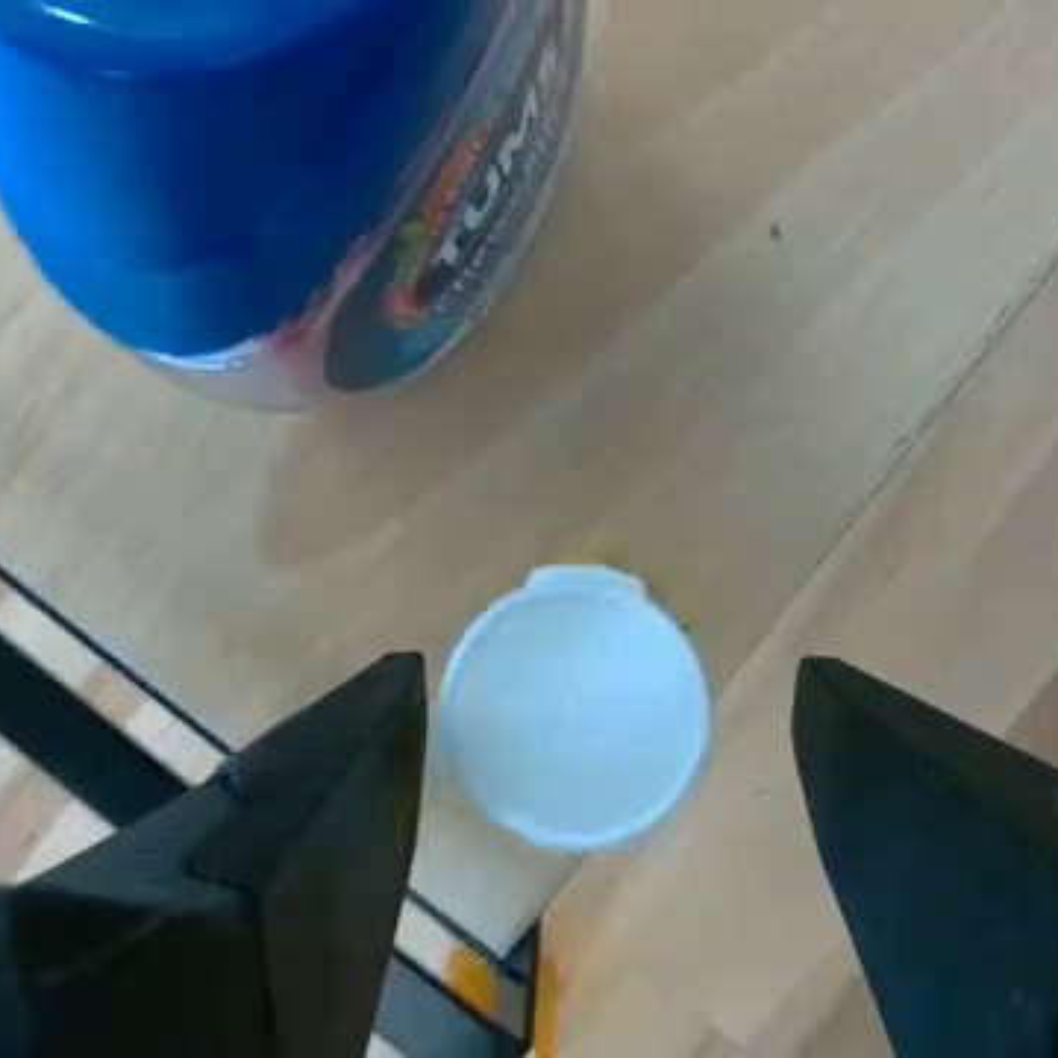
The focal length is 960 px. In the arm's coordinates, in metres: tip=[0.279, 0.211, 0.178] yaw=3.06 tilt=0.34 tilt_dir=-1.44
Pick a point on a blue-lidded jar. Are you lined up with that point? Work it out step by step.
Blue-lidded jar: at (257, 163)
Where the gripper would land: (628, 702)
Gap right in the picture: about -0.028 m
Gap up in the picture: about 0.048 m
Picture right, in the arm's axes = (cos(yaw), sin(yaw)) = (cos(3.06), sin(3.06)) = (-0.997, 0.082)
Picture up, in the arm's axes = (-sin(yaw), cos(yaw)) = (-0.082, -0.997)
Move = gap right * picture right + gap up * picture up = -0.028 * (-0.997, 0.082) + 0.048 * (-0.082, -0.997) = (0.024, -0.050) m
Goal = tip + move = (0.279, 0.211) + (0.024, -0.050) = (0.303, 0.161) m
Distance to move = sqrt(0.024^2 + (-0.050)^2) = 0.055 m
Lined up (within 0.02 m)? 0.055 >= 0.02, so no
